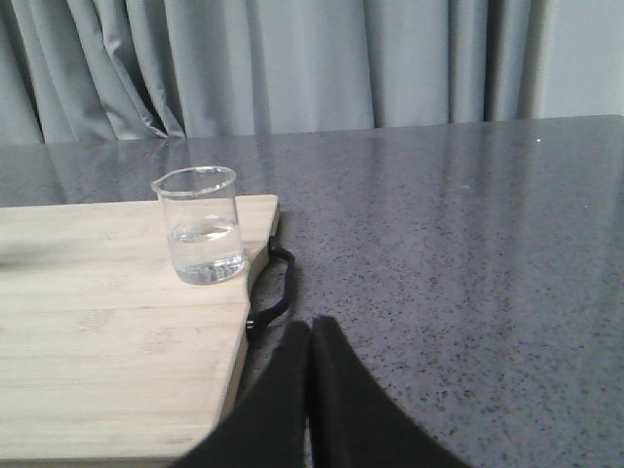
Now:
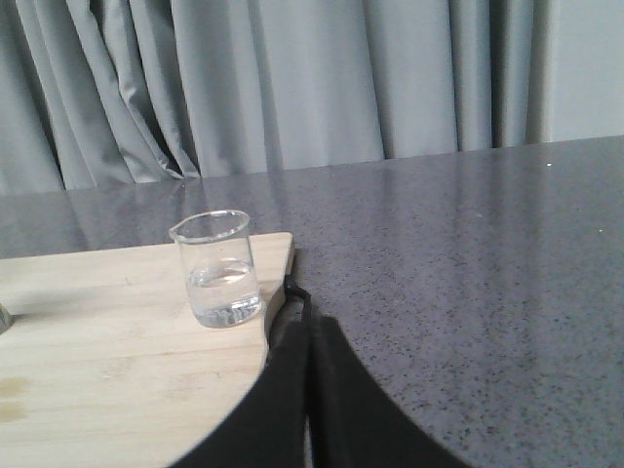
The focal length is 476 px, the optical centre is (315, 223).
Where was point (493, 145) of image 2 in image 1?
[484, 119]
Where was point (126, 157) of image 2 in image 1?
[109, 113]
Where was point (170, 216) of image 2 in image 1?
[152, 175]
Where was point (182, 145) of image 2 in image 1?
[167, 103]
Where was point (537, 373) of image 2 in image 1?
[516, 341]
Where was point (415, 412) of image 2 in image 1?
[394, 373]
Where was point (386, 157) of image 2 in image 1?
[376, 126]
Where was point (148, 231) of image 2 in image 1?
[130, 188]
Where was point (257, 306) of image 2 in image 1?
[240, 265]
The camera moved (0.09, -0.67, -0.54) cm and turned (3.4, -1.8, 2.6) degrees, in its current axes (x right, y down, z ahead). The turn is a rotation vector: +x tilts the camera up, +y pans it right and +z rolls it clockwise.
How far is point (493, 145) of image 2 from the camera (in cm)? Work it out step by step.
In image 1: (484, 119)
Lens distortion: small
Corrected for the turn = (484, 119) rotated by (-3.4, 1.8, -2.6) degrees = (495, 139)
Disparity in y = 139 - 145 = -6 px, too small to triangulate
Depth ≈ 74.0 cm
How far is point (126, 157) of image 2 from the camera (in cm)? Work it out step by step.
In image 1: (109, 113)
Lens distortion: small
Corrected for the turn = (109, 113) rotated by (-3.4, 1.8, -2.6) degrees = (125, 152)
Disparity in y = 152 - 157 = -5 px, too small to triangulate
Depth ≈ 78.1 cm
